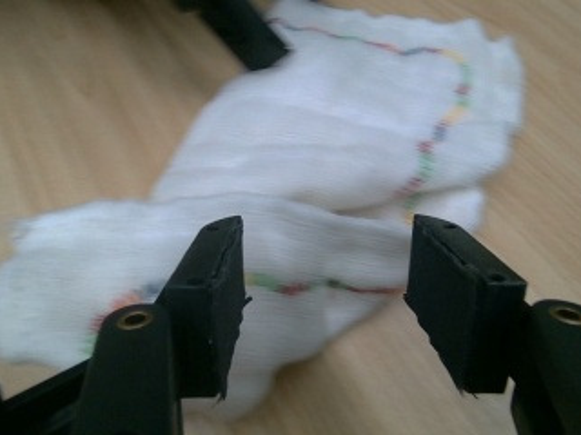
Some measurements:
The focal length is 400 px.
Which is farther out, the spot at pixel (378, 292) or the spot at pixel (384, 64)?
the spot at pixel (384, 64)
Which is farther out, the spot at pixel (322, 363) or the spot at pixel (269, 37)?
the spot at pixel (269, 37)
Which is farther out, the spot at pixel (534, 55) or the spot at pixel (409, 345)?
the spot at pixel (534, 55)
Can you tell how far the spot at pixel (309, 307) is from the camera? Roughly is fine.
around 13 centimeters
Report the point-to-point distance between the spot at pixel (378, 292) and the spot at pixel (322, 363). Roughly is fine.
around 3 centimeters
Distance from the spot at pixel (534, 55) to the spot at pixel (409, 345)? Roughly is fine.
around 19 centimeters
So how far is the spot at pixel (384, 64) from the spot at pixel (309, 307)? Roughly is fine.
around 14 centimeters
